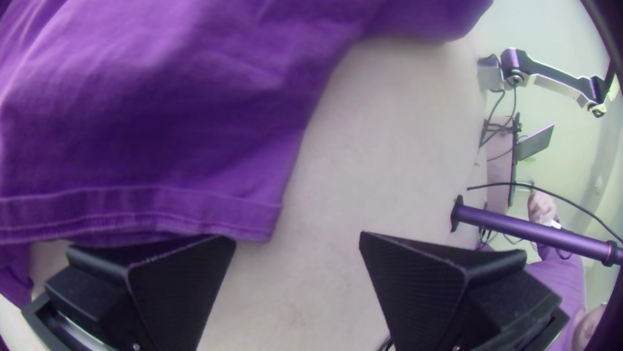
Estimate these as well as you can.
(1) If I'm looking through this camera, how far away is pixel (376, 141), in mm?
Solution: Pixel (376, 141) sits about 163 mm away.
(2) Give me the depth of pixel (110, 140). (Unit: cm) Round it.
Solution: Depth: 7 cm.
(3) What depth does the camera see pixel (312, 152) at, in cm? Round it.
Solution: 13 cm, roughly.
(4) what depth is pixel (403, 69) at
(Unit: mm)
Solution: Approximately 173 mm.
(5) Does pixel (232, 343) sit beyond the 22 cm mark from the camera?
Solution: Nope.
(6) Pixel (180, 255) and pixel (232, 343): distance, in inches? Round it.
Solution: Best guess: 5 in.
